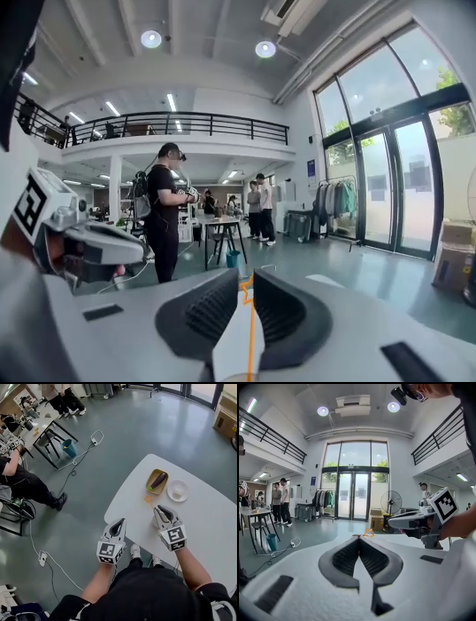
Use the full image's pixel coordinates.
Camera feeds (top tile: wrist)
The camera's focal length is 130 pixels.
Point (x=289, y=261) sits 2.09 metres from the camera.
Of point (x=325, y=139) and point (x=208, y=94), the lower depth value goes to point (x=325, y=139).
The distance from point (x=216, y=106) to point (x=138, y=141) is 2.66 metres.
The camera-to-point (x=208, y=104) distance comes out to 4.08 metres.
